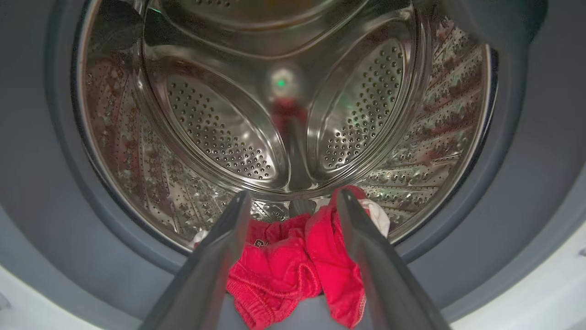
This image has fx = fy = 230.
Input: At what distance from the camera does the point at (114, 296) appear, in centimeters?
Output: 15.7 cm
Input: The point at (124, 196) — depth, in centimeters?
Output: 20.2 cm
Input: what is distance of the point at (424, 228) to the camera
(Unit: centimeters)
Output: 19.7 cm
